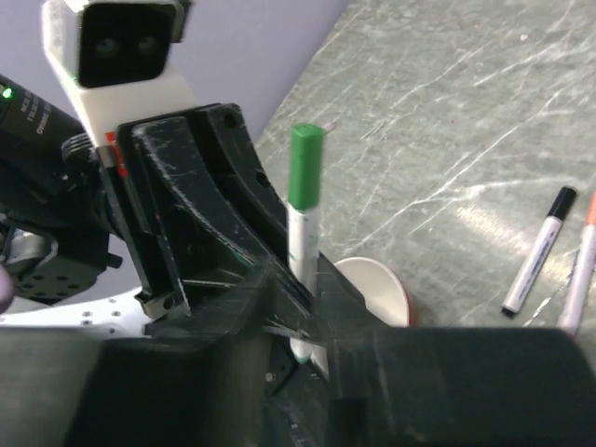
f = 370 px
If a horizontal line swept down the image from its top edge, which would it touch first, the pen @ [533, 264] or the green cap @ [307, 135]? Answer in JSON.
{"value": "the green cap"}
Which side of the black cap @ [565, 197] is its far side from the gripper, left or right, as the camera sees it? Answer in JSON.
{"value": "right"}
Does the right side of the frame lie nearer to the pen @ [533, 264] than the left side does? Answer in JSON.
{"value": "yes"}
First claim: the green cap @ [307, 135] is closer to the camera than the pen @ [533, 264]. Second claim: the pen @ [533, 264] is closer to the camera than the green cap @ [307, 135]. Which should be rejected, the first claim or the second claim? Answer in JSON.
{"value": "the second claim"}
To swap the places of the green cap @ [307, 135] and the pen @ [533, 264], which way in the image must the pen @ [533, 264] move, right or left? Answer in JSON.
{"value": "left"}
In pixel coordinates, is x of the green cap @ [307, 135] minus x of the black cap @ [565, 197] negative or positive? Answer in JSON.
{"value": "negative"}
